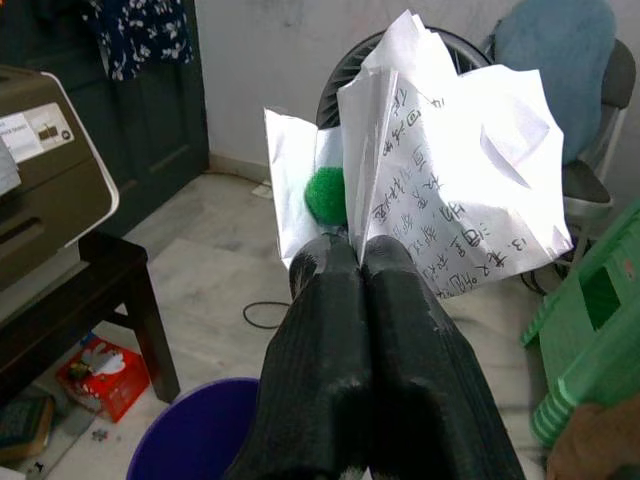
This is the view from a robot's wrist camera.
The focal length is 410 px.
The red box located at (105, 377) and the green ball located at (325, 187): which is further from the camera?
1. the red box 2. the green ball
1
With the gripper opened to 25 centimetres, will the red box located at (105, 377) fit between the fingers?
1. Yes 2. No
1
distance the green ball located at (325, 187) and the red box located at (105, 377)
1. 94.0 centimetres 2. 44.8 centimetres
1
